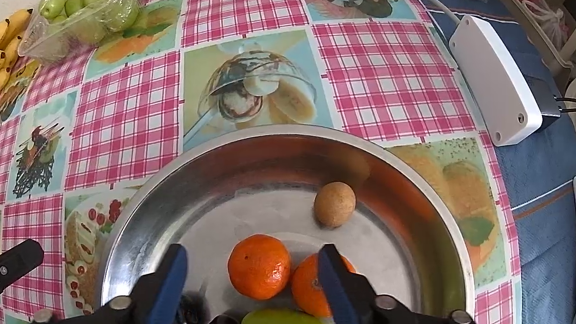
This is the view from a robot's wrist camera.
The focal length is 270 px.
Input: Which is farther out, the metal bowl or the tangerine seen at (260, 262)?
Output: the metal bowl
Input: What gripper opening do I need for the tangerine seen at (260, 262)? Measure in cm.
Output: about 3.5 centimeters
Input: From the metal bowl seen at (242, 183), how far is the tangerine seen at (260, 262)? Measure in cm.
Output: about 5.8 centimeters
